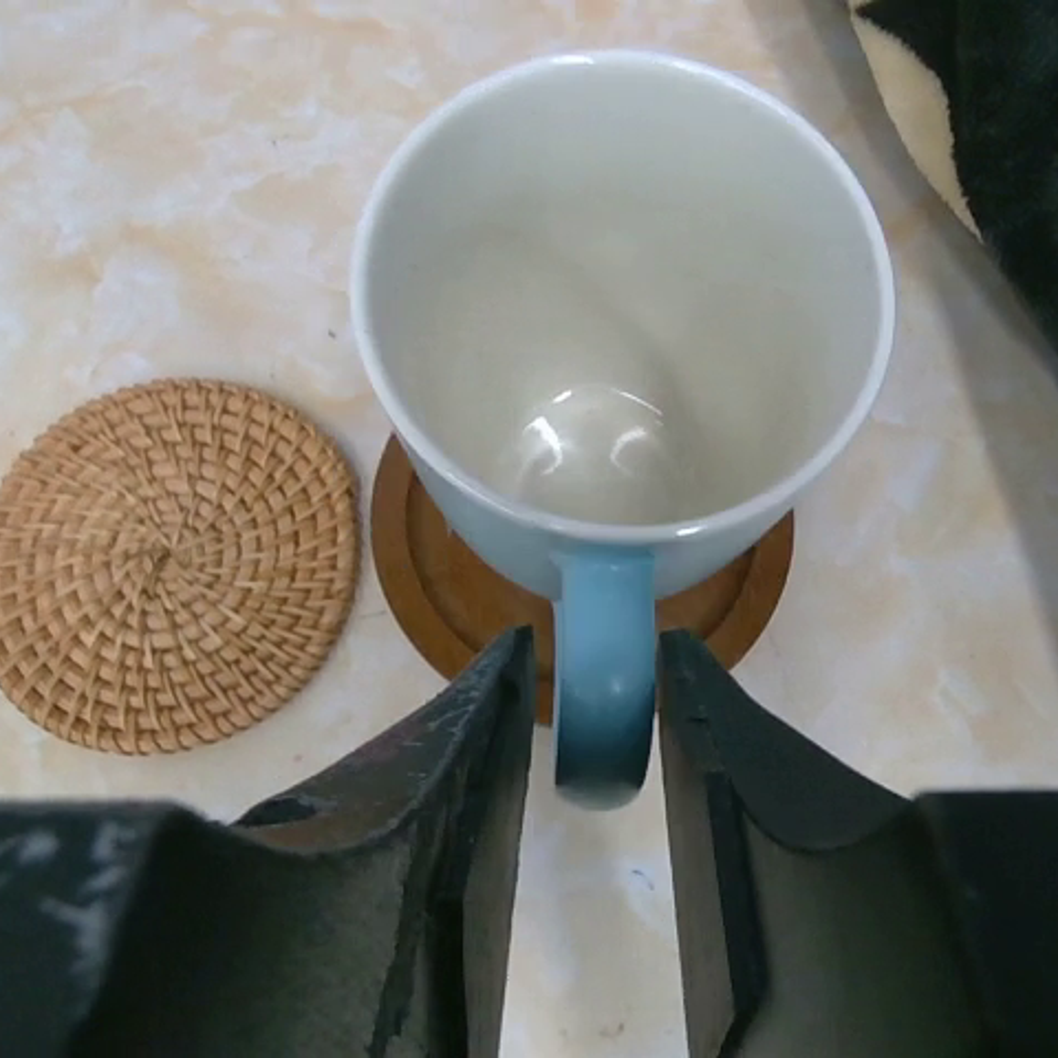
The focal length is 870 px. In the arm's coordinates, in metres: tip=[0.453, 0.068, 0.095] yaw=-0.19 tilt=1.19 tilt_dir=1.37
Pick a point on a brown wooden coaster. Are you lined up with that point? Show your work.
Brown wooden coaster: at (450, 605)
Going straight down, the gripper lands at: (597, 653)
Gap right in the image ≈ -0.035 m
Gap up in the image ≈ 0.024 m
Image right, in the arm's axes = (cos(yaw), sin(yaw)) = (cos(-0.19), sin(-0.19)) = (0.982, -0.189)
Image up, in the arm's axes = (-sin(yaw), cos(yaw)) = (0.189, 0.982)
Move = gap right × image right + gap up × image up = -0.035 × (0.982, -0.189) + 0.024 × (0.189, 0.982) = (-0.030, 0.030) m
Target = tip + move = (0.453, 0.068) + (-0.030, 0.030) = (0.423, 0.098) m
Length of the move = √((-0.030)² + 0.030²) = 0.042 m
Lined up (within 0.02 m)? 0.042 ≥ 0.02, so no
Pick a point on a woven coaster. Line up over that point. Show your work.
Woven coaster: at (166, 552)
Going straight down, the gripper lands at: (597, 653)
Gap right in the image ≈ -0.109 m
Gap up in the image ≈ 0.037 m
Image right, in the arm's axes = (cos(yaw), sin(yaw)) = (cos(-0.19), sin(-0.19)) = (0.982, -0.189)
Image up, in the arm's axes = (-sin(yaw), cos(yaw)) = (0.189, 0.982)
Move = gap right × image right + gap up × image up = -0.109 × (0.982, -0.189) + 0.037 × (0.189, 0.982) = (-0.100, 0.057) m
Target = tip + move = (0.453, 0.068) + (-0.100, 0.057) = (0.353, 0.125) m
Length of the move = √((-0.100)² + 0.057²) = 0.115 m
Lined up already (within 0.02 m)? 0.115 ≥ 0.02, so no
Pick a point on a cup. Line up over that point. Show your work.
Cup: at (622, 276)
Going straight down, the gripper lands at: (597, 653)
Gap right in the image ≈ 0.004 m
Gap up in the image ≈ 0.079 m
Image right, in the arm's axes = (cos(yaw), sin(yaw)) = (cos(-0.19), sin(-0.19)) = (0.982, -0.189)
Image up, in the arm's axes = (-sin(yaw), cos(yaw)) = (0.189, 0.982)
Move = gap right × image right + gap up × image up = 0.004 × (0.982, -0.189) + 0.079 × (0.189, 0.982) = (0.019, 0.077) m
Target = tip + move = (0.453, 0.068) + (0.019, 0.077) = (0.472, 0.145) m
Length of the move = √(0.019² + 0.077²) = 0.079 m
Lined up already (within 0.02 m)? 0.079 ≥ 0.02, so no
